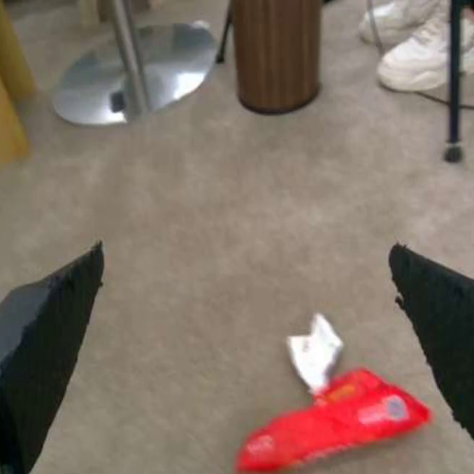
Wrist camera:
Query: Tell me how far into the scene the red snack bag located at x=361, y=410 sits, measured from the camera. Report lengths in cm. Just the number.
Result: 43.4
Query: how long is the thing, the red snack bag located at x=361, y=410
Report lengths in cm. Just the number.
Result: 20.9
